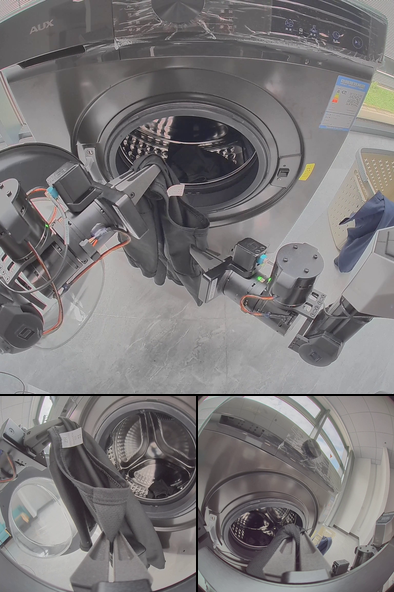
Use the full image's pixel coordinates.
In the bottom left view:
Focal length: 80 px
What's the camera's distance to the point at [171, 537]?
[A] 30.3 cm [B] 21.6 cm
[B] 21.6 cm
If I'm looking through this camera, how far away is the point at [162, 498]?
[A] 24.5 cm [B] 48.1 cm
[A] 24.5 cm
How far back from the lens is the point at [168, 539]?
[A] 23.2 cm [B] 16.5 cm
[A] 23.2 cm
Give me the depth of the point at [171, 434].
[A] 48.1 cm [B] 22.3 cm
[B] 22.3 cm
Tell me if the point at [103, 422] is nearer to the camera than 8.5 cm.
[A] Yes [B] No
[B] No
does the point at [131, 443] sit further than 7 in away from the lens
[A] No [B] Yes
[B] Yes
